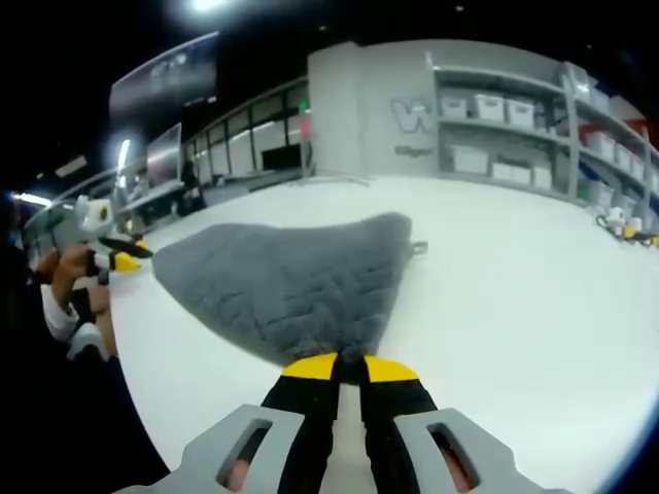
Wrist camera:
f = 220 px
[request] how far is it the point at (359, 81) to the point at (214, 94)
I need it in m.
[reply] roughly 2.47 metres
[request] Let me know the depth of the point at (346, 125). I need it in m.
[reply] About 2.44 metres from the camera.
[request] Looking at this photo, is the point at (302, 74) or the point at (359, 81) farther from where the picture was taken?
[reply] That would be the point at (302, 74).
